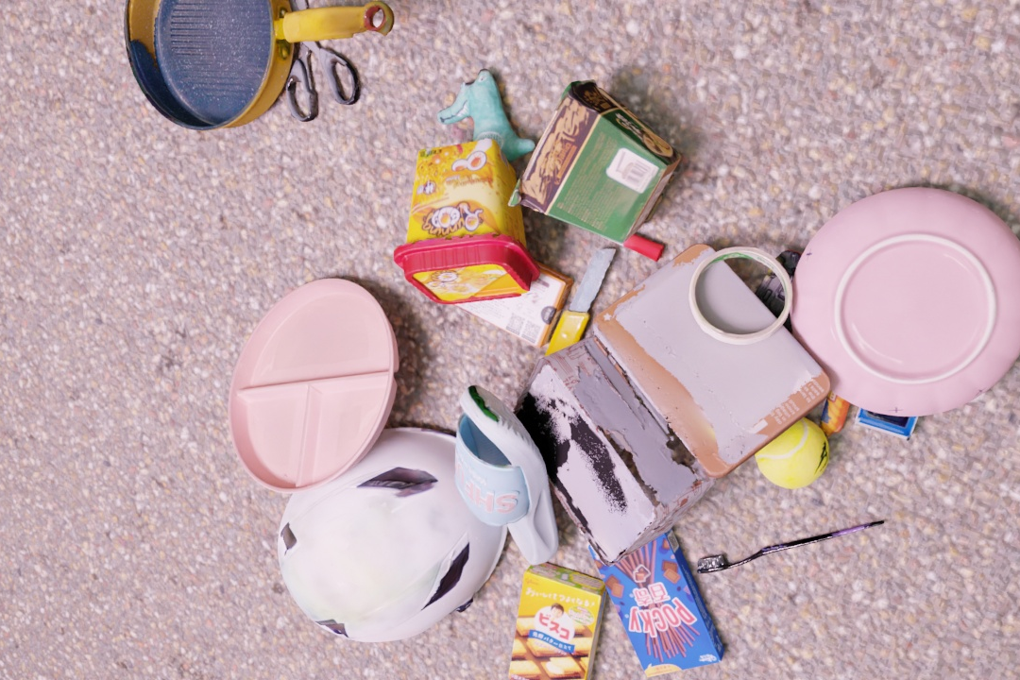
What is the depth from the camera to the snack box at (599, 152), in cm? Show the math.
Opposite edges: (594, 81), (527, 207)
Physical size across the view ≈ 12.4 cm
Apparent size = √((594 - 527)² + (207 - 81)²) = 143 px
Focal length ≈ 870 px
Distance = focal length · physical size / apparent size = 870 · 12.4 / 143 = 75.4 cm
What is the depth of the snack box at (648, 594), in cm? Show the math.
Opposite edges: (590, 548), (721, 658)
Physical size across the view ≈ 17.4 cm
Apparent size = √((721 - 590)² + (658 - 548)²) = 171 px
Distance = focal length · physical size / apparent size = 870 · 17.4 / 171 = 88.5 cm
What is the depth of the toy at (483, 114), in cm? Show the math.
Opposite edges: (463, 84), (512, 162)
Physical size across the view ≈ 8.8 cm
Apparent size = √((512 - 463)² + (162 - 84)²) = 92 px
Distance = focal length · physical size / apparent size = 870 · 8.8 / 92 = 83.2 cm
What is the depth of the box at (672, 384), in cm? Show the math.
Opposite edges: (546, 468), (786, 275)
Physical size across the view ≈ 27.1 cm
Apparent size = √((786 - 546)² + (468 - 275)²) = 308 px
Distance = focal length · physical size / apparent size = 870 · 27.1 / 308 = 76.5 cm
